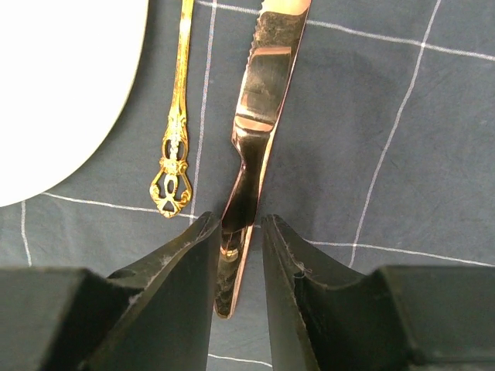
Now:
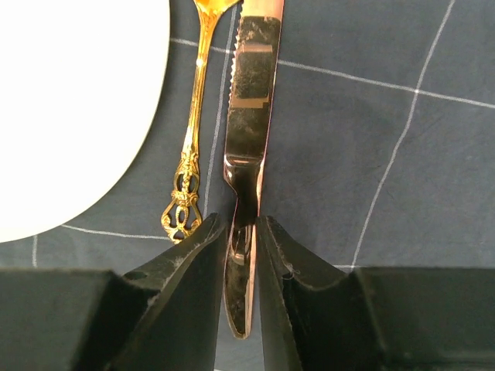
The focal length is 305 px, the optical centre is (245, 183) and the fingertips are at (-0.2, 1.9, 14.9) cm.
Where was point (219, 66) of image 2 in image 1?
[206, 22]
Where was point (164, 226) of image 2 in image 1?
[153, 197]
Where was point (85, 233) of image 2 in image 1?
[73, 203]
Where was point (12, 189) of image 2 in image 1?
out of view
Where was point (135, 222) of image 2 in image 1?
[123, 192]
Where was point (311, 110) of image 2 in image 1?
[307, 67]
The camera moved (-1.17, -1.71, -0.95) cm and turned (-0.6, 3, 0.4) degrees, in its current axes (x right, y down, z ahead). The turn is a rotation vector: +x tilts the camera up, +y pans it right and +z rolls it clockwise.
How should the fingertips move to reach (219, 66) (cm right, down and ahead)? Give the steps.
Same point in image 1: (206, 22)
Lens distortion: small
Corrected for the turn = (206, 22) rotated by (0.6, -3, -0.4) degrees = (188, 17)
Shift in y = 17 - 66 = -49 px
Pixels from centre = 17 - 183 = -166 px
Depth = (focal length · move down - pixels from centre · move ahead) / shift = (305 · (-1.71) - (-166) · (-0.95)) / (-49) = (-521.55 - 157.7) / (-49) = -679.25 / (-49) = 13.9 cm
Right of the camera = (x - centre x) · depth / focal length = (219 - 245) · 13.9 / 305 = -1.2 cm
Down from the camera = (y - centre y) · depth / focal length = (66 - 183) · 13.9 / 305 = -5.3 cm
From the fingertips = (right, down, depth) - fingertips = (-1.2, -5.3, 13.9) - (-0.2, 1.9, 14.9) = (-1.0, -7.2, -1.0) cm
Would closing now pinch that exact spot? no
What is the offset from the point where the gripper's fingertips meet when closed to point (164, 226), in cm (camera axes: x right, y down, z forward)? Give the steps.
Same point in image 1: (153, 197)
Lens distortion: small
Corrected for the turn = (153, 197) rotated by (0.6, -3, -0.4) degrees = (135, 195)
Shift in y = 195 - 226 = -31 px
Pixels from centre = 195 - 183 = 12 px
Depth = (focal length · move down - pixels from centre · move ahead) / shift = (305 · (-1.71) - 12 · (-0.95)) / (-31) = (-521.55 - (-11.4)) / (-31) = -510.15 / (-31) = 16.5 cm
Right of the camera = (x - centre x) · depth / focal length = (164 - 245) · 16.5 / 305 = -4.4 cm
Down from the camera = (y - centre y) · depth / focal length = (226 - 183) · 16.5 / 305 = 2.3 cm
From the fingertips = (right, down, depth) - fingertips = (-4.4, 2.3, 16.5) - (-0.2, 1.9, 14.9) = (-4.2, 0.4, 1.6) cm
Would closing now pinch that exact spot? maybe
